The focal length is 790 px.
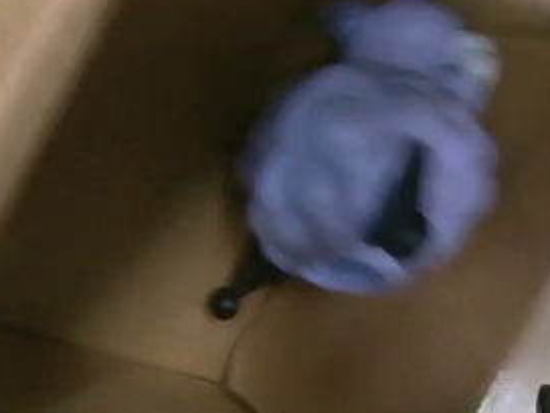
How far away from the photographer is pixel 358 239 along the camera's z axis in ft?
0.434

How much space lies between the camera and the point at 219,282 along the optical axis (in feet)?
0.595

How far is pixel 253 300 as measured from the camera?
0.594 feet

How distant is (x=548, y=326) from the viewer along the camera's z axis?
0.196 meters

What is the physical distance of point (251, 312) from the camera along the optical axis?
181 millimetres

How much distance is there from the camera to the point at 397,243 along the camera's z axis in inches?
5.18
